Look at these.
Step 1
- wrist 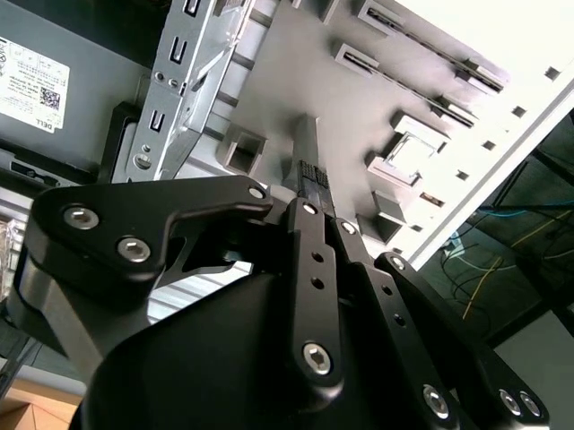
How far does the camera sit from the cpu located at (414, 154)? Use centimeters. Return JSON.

{"answer_cm": 35}

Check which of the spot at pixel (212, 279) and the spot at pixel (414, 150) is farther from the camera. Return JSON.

{"answer": "spot at pixel (212, 279)"}

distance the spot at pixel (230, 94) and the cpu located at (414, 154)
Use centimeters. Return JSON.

{"answer_cm": 19}

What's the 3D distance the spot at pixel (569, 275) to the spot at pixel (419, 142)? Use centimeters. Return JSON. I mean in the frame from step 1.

{"answer_cm": 166}

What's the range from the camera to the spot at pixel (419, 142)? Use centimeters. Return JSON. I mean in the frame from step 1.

{"answer_cm": 35}

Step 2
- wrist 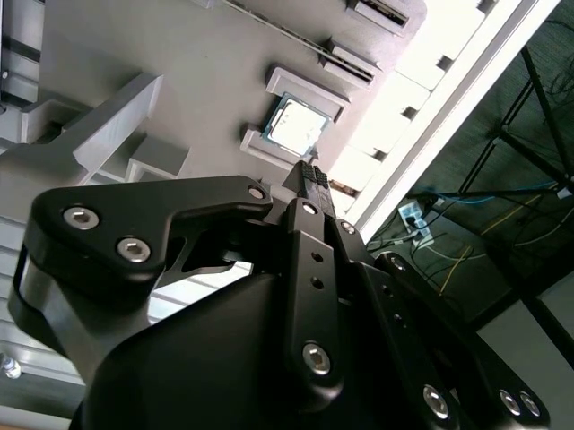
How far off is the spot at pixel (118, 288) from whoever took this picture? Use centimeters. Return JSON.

{"answer_cm": 7}

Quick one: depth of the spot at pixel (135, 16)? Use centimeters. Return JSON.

{"answer_cm": 22}

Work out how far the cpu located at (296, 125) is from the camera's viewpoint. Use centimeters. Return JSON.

{"answer_cm": 25}

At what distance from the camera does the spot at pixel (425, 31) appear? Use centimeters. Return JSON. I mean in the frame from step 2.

{"answer_cm": 24}

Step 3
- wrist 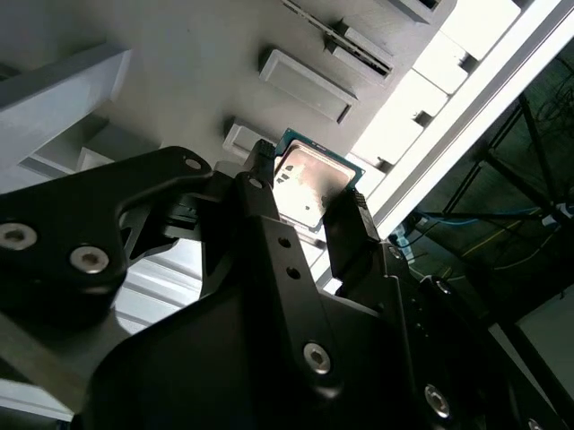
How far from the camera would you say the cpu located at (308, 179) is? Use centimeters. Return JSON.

{"answer_cm": 15}

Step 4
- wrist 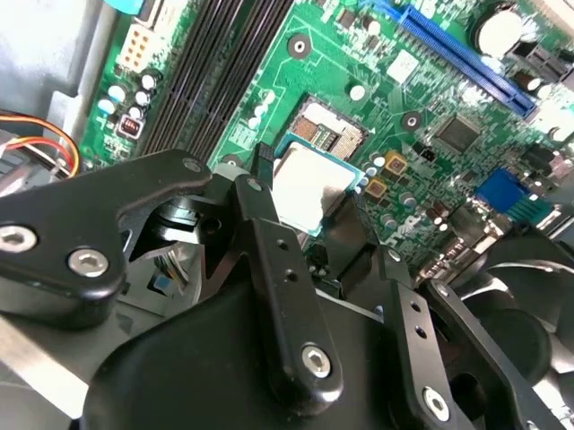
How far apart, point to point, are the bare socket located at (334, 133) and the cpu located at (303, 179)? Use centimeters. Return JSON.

{"answer_cm": 7}

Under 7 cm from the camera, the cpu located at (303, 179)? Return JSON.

{"answer": false}

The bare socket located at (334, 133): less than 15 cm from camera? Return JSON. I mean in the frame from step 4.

{"answer": false}

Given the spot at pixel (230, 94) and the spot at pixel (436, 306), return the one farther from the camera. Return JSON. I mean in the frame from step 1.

{"answer": "spot at pixel (230, 94)"}

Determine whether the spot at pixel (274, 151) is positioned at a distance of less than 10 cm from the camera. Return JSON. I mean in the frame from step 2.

{"answer": false}

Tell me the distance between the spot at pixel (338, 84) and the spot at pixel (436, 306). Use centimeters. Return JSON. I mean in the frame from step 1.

{"answer_cm": 27}

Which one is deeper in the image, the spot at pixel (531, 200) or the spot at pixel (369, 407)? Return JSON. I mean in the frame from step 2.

{"answer": "spot at pixel (531, 200)"}

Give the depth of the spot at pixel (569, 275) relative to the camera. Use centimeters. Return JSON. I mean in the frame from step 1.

{"answer_cm": 154}

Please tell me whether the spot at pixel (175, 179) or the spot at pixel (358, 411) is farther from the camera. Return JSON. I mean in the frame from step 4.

{"answer": "spot at pixel (175, 179)"}

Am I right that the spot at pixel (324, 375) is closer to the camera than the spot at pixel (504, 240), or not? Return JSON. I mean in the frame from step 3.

{"answer": true}

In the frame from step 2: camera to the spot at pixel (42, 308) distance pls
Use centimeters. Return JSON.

{"answer_cm": 8}

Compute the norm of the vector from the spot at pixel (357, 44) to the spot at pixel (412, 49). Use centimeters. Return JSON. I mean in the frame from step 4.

{"answer_cm": 3}

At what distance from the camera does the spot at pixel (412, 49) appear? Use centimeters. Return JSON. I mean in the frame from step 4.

{"answer_cm": 18}

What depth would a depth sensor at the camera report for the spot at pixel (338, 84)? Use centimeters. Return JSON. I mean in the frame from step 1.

{"answer_cm": 33}

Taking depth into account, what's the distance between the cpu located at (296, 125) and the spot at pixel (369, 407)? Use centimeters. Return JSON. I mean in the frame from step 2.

{"answer_cm": 21}

